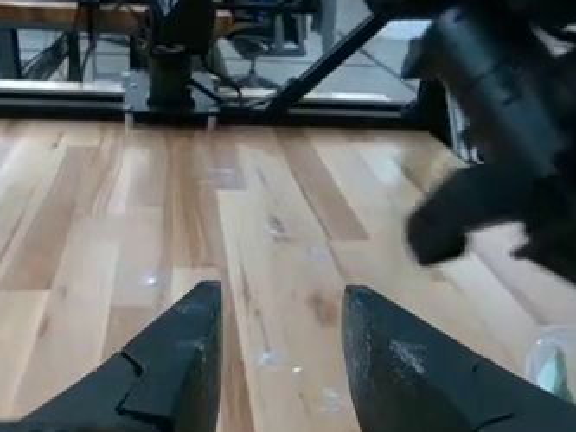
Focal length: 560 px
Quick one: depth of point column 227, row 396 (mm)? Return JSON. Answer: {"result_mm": 322}
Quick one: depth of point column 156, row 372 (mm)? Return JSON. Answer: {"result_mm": 69}
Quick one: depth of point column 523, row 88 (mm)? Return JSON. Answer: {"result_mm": 298}
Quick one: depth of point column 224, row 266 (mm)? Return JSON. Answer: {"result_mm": 442}
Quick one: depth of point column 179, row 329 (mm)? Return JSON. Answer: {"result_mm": 84}
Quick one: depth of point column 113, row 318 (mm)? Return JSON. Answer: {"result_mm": 370}
